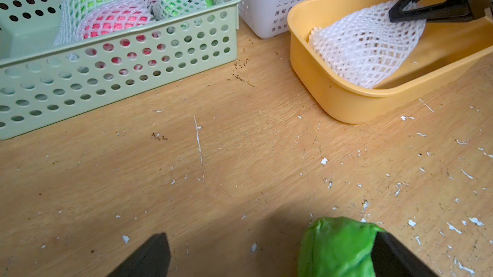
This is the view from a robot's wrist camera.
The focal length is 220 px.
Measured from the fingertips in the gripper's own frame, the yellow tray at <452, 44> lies 0.261 m right, 0.033 m up and 0.262 m forward.
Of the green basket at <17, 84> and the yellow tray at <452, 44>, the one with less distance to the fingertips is the green basket.
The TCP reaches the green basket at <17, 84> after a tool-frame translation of 0.216 m left, 0.025 m up and 0.123 m forward.
